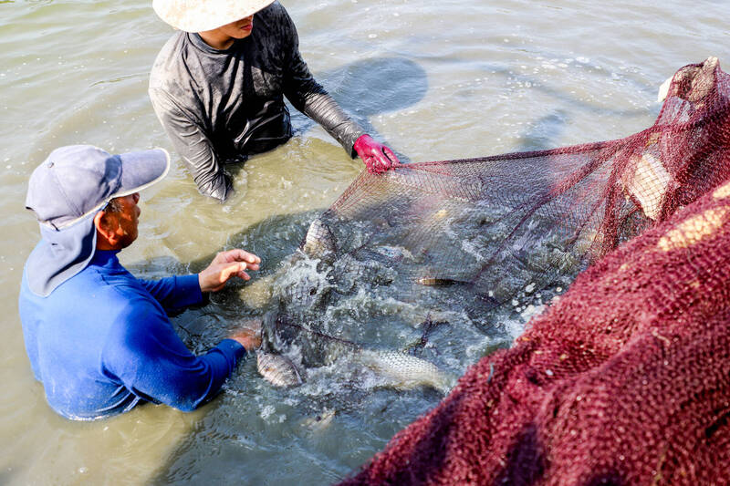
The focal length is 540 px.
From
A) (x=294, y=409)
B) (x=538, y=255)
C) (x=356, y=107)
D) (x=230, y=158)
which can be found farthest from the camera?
(x=356, y=107)

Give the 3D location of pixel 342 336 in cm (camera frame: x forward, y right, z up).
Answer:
(323, -13, -56)

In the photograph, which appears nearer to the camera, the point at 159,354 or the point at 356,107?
the point at 159,354

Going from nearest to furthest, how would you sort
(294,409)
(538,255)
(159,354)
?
(159,354)
(294,409)
(538,255)

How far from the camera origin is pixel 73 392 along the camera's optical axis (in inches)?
104

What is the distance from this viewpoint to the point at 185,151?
4203 millimetres

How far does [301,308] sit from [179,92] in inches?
76.0

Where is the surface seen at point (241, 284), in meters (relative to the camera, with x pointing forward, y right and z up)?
(3.65, -0.84, -0.28)

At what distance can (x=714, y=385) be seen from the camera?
1330 millimetres

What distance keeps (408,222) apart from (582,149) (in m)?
1.20

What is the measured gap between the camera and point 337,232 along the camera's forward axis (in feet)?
12.0

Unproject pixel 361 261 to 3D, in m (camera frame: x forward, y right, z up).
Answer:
(3.55, -0.02, -0.12)

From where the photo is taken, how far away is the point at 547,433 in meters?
1.34

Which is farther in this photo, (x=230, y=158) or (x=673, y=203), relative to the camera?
(x=230, y=158)

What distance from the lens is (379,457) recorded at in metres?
1.54

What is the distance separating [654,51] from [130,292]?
6.50 meters

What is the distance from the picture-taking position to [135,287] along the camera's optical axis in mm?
2617

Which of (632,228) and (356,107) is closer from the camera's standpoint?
(632,228)

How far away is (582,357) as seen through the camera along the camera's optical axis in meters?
1.59

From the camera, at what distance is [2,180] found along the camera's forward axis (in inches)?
182

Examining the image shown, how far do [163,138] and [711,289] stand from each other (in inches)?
192

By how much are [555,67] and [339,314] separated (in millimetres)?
4436

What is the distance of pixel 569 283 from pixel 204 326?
7.60 feet
